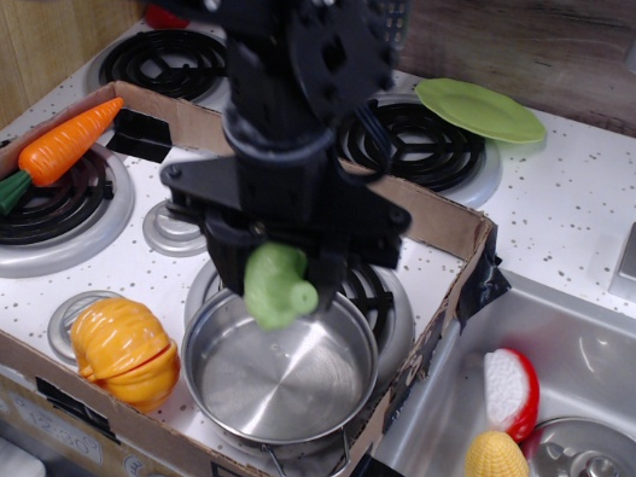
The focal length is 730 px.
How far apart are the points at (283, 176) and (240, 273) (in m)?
0.083
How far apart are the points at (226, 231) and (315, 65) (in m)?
0.108
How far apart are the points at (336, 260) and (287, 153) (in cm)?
6.5
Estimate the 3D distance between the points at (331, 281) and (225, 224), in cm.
5.1
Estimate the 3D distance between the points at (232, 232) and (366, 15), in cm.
11.0
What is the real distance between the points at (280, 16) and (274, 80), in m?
0.029
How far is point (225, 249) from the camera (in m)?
0.313
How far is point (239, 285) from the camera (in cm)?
34.2
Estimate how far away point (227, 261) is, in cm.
32.1
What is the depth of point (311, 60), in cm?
21.2
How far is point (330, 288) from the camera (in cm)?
31.3
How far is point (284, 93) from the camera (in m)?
0.228
